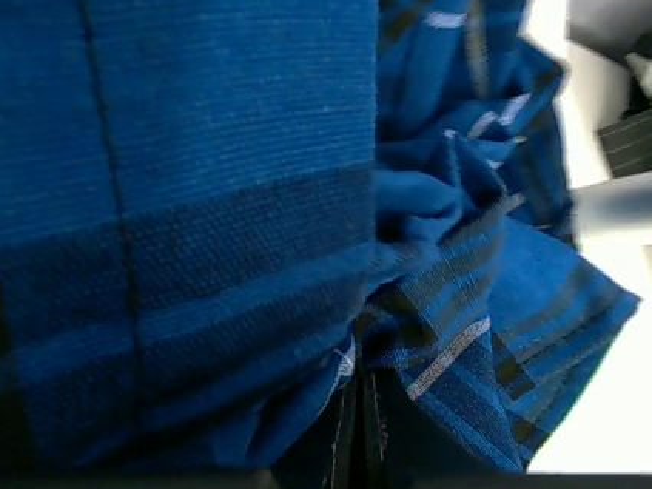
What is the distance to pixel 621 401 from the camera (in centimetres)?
37.6

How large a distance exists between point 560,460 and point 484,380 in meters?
0.271

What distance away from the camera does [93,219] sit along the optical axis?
0.214ft

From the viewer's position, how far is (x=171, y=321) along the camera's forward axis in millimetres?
73

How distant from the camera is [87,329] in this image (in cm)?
6.9

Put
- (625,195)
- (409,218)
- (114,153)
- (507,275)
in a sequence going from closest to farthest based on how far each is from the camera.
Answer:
(114,153) → (409,218) → (507,275) → (625,195)

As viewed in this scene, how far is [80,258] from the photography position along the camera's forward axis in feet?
0.216

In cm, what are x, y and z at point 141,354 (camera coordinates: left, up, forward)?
(2.2, -1.3, 7.2)

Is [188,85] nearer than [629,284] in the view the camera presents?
Yes

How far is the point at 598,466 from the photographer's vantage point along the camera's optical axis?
0.355 meters

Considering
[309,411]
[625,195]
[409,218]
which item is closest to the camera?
[309,411]

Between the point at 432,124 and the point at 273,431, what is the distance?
80 millimetres

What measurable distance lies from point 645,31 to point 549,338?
1.097 feet

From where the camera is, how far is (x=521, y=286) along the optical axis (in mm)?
138

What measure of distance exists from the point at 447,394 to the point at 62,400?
64 mm

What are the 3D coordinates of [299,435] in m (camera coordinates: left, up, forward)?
(0.004, -0.029, 0.089)

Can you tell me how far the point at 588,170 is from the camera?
38.5 centimetres

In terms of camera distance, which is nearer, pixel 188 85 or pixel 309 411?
pixel 188 85

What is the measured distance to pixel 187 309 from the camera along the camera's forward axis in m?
0.073

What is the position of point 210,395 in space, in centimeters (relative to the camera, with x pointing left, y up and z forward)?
(1.5, -2.0, 7.9)

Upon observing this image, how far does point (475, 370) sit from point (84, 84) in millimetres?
82
